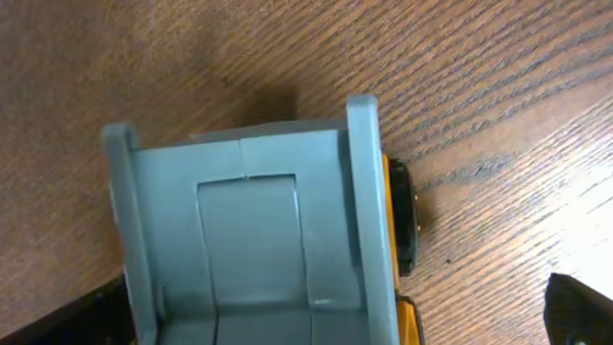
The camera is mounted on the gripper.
**Okay, the surface at (516, 193) versus the surface at (278, 160): which one's closer to the camera? Tell me briefly.**
Going with the surface at (278, 160).

**Okay, the surface at (7, 262) versus the surface at (102, 7): which one's closer to the camera? Tell me briefly.**
Going with the surface at (102, 7).

**Okay, the surface at (578, 209) versus the surface at (304, 201): which one's closer to the camera? Tell me briefly.**
Going with the surface at (304, 201).

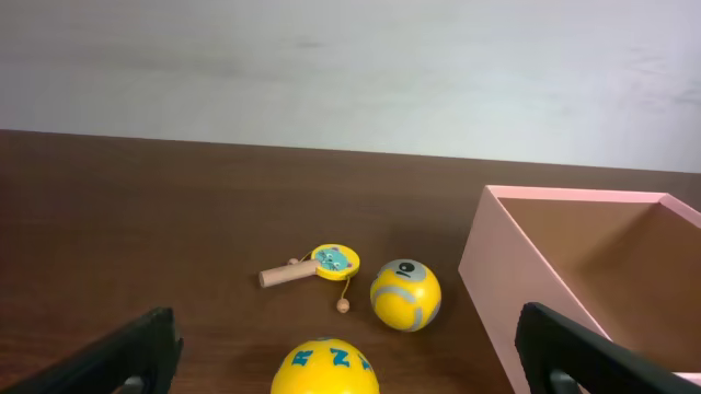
**Okay, the surface at (382, 378) versus the surface at (506, 27): which one's closer to the camera? Tell me briefly.**
Going with the surface at (382, 378).

**Okay, the surface at (179, 180) versus the surface at (551, 322): which one's closer to the camera? Tell me briefly.**
Going with the surface at (551, 322).

**Okay, the surface at (669, 216) versus the surface at (205, 107): which one's closer to the camera? Tell me briefly.**
Going with the surface at (669, 216).

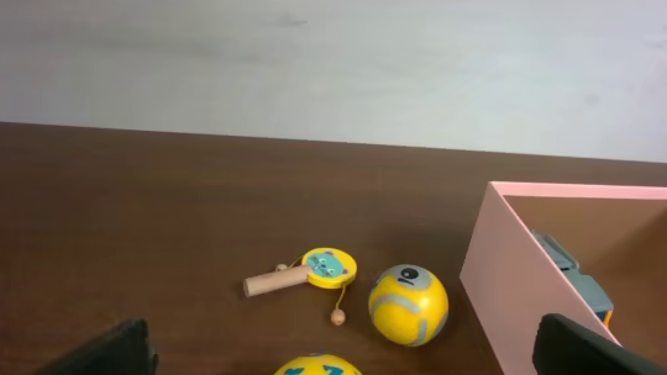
**Okay, the surface at (427, 114) versus the surface at (508, 212): which one's closer to the camera? Tell me briefly.**
Going with the surface at (508, 212).

**Okay, the surface at (435, 215) versus the surface at (92, 141): which one's closer to the camera? Tell me briefly.**
Going with the surface at (435, 215).

**Okay, the surface at (593, 268) versus the surface at (16, 355): which one's closer to the camera? Tell me briefly.**
Going with the surface at (16, 355).

